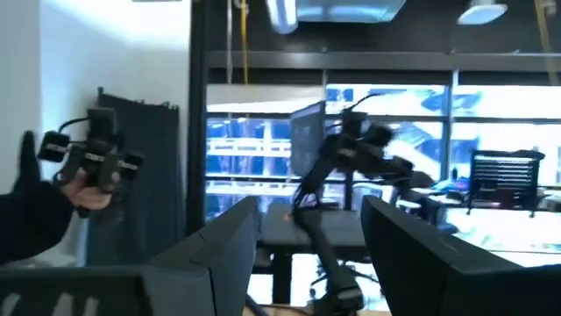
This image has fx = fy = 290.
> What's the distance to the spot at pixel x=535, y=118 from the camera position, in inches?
About 143.1 in.
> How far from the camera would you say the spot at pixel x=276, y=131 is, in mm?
3810 mm or so.
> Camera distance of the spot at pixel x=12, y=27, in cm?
About 243.4 cm.
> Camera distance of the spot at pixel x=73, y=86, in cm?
It's about 277.7 cm away.
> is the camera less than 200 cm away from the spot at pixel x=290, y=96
No.
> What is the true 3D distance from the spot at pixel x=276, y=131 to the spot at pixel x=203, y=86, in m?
roughly 3.136 m
